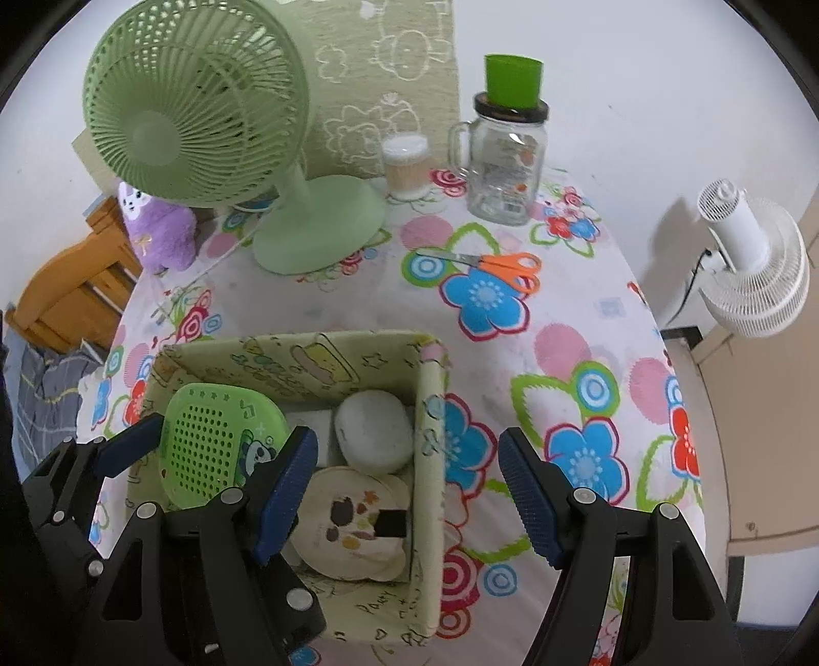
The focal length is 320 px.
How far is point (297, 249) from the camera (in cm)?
32.6
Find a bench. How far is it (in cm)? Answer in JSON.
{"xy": [563, 318], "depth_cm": 26.3}
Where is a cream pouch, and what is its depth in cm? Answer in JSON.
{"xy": [353, 533], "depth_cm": 16.5}
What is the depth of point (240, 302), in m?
0.319
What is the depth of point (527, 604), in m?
0.160
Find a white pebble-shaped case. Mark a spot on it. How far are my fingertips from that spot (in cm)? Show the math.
Where the fingertips would meet: pixel (409, 437), depth ≈ 12.9 cm
White pebble-shaped case: pixel (374, 431), depth ≈ 18.2 cm
Forward = object depth − fingertip depth = 18.2 − 12.9 = 5.3 cm
Right of the fingertips ≈ -2.0 cm
Down from the fingertips ≈ 1.1 cm
Total distance = √(forward² + right² + down²) = √(5.3² + (-2.0)² + 1.1²) = 5.8 cm
